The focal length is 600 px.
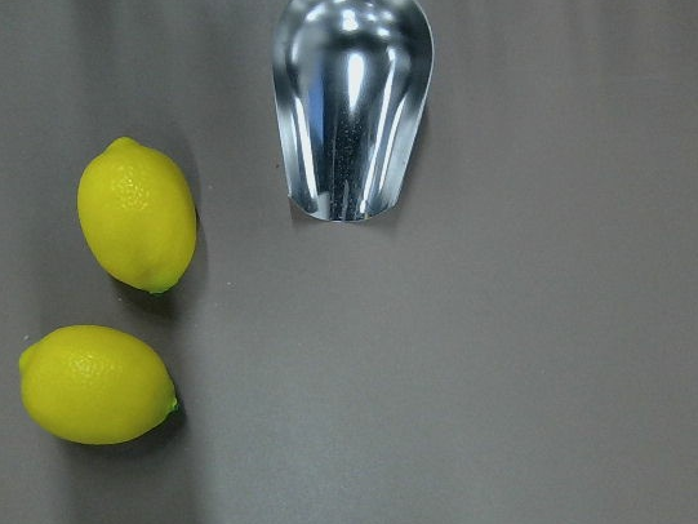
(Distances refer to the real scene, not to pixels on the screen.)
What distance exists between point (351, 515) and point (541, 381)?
0.157 metres

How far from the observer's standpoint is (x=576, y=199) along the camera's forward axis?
0.406 meters

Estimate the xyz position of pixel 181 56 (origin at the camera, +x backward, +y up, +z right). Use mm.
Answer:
(-384, 134, -109)

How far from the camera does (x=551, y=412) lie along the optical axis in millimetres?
411

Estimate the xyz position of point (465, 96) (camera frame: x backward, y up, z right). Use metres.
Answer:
(-0.398, 0.110, 0.077)

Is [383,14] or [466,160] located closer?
[383,14]

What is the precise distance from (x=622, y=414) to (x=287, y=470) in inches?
9.11

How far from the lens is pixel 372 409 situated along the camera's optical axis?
1.316ft

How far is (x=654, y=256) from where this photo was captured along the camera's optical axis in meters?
0.412

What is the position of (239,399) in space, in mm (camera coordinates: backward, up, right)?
(-394, -91, -73)

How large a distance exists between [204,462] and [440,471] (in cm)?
15.8

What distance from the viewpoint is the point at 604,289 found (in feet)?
1.345

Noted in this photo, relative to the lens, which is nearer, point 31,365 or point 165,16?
point 31,365

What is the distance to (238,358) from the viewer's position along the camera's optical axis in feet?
1.288

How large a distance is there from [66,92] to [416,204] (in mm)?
239

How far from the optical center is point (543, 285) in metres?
0.407

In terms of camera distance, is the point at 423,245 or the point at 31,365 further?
the point at 423,245

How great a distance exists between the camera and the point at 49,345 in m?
0.337

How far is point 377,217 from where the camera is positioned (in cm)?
39.6

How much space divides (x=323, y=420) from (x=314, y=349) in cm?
4.8

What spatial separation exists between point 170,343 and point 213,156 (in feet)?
0.413
